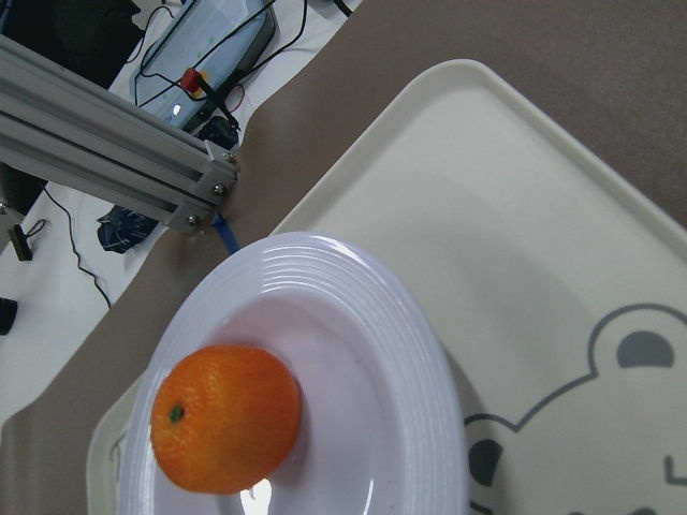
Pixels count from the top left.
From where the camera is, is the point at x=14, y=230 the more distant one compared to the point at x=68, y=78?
yep
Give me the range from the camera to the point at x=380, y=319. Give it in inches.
It's roughly 7.1 inches from the lens.
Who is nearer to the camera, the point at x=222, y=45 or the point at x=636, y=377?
The point at x=636, y=377 is closer.
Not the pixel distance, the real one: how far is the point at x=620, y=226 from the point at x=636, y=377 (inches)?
Roughly 2.2 inches.
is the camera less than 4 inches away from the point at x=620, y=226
nope
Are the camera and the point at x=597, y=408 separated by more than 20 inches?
nope
